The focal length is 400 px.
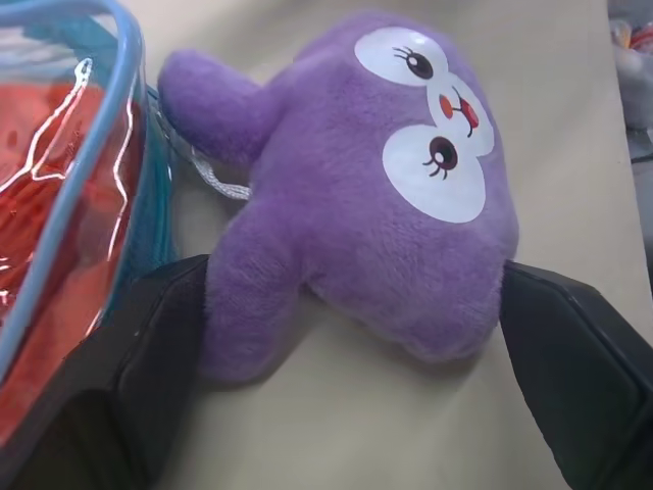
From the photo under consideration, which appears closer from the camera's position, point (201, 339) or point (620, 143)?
point (201, 339)

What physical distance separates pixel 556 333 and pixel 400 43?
0.269 ft

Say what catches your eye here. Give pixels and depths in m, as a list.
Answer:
- purple bunny plush (357, 194): 0.090 m

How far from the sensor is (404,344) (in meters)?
0.097

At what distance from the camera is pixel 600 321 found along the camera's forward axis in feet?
0.218

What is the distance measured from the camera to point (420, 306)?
0.087 m

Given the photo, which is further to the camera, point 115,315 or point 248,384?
point 248,384

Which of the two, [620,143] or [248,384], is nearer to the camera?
[248,384]

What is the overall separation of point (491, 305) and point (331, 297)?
0.036 m

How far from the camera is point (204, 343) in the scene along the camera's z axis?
88 mm

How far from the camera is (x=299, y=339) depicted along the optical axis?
11.2 cm

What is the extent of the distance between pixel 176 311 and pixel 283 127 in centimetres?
5.1

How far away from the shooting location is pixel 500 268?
92 millimetres

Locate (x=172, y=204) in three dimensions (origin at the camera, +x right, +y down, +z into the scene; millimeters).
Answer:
(-46, -12, 119)

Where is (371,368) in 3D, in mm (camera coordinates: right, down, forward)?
(12, 33, 110)

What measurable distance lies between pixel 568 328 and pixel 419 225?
3.5cm

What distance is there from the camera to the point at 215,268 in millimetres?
86

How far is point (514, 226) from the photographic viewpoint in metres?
0.104
